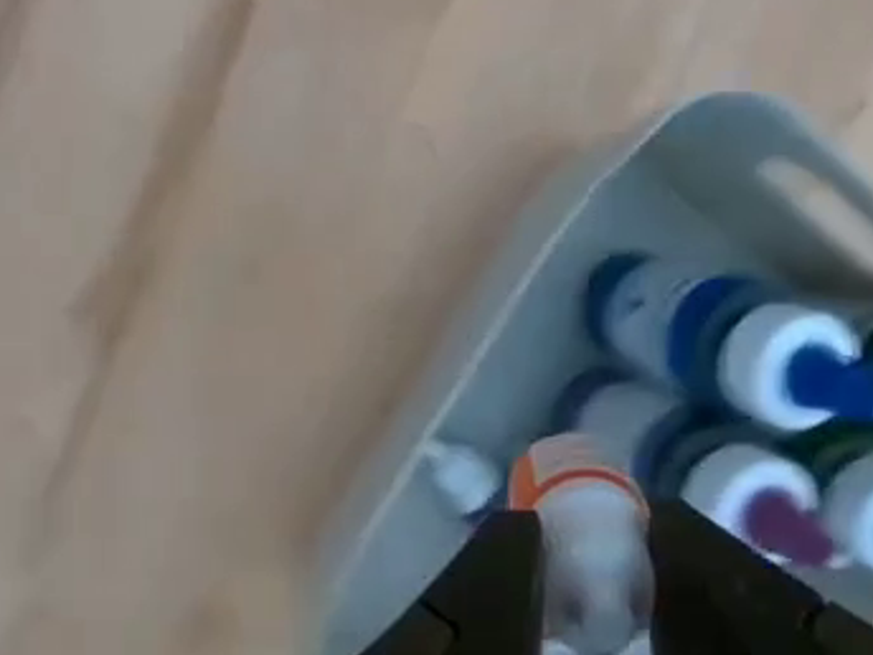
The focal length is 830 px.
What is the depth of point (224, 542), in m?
0.25
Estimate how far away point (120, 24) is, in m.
0.21
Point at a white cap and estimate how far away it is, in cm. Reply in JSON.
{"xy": [780, 326], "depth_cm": 17.9}
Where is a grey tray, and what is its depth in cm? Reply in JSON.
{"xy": [668, 194], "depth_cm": 26.7}
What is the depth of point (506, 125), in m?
0.25
